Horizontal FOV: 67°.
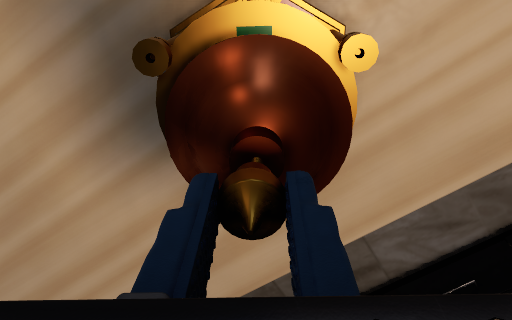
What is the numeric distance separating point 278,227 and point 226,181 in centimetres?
2.7

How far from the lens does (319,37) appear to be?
0.265 metres

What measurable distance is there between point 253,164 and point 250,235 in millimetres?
33

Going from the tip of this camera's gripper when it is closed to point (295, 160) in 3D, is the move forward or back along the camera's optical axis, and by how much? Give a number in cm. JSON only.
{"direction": "forward", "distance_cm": 5.0}

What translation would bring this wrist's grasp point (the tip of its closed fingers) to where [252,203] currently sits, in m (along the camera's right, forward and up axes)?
(0.000, -0.019, -0.002)

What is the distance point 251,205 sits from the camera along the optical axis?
144mm

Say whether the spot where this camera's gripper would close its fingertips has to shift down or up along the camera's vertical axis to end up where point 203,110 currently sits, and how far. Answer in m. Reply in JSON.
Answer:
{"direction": "up", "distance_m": 0.041}

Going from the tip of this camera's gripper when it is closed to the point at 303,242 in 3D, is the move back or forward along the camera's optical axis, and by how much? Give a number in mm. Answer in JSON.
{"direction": "back", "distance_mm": 50}

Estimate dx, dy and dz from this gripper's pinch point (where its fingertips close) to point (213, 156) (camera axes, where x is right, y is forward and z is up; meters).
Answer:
(-0.022, 0.052, 0.016)

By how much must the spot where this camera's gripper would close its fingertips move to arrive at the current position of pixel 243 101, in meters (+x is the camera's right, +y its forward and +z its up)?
(-0.005, 0.041, 0.045)

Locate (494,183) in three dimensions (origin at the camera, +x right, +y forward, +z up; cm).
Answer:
(83.8, 136.4, -8.3)

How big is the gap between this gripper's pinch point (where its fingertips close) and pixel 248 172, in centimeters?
1.5

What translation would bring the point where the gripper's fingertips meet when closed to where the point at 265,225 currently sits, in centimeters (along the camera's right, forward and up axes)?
(0.5, -1.6, -1.1)

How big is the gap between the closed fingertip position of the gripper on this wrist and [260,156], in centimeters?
3.4

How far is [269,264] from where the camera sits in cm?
48.7

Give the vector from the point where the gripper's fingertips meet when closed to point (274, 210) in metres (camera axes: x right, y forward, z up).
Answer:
(0.008, -0.016, -0.005)

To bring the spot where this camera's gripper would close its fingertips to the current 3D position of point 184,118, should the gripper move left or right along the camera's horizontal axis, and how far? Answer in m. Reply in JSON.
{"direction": "left", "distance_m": 0.040}

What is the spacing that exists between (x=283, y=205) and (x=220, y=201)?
0.079 ft

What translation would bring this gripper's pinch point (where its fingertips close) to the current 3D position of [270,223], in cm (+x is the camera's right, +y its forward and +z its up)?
(0.7, -1.5, -1.0)

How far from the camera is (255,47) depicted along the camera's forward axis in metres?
0.213
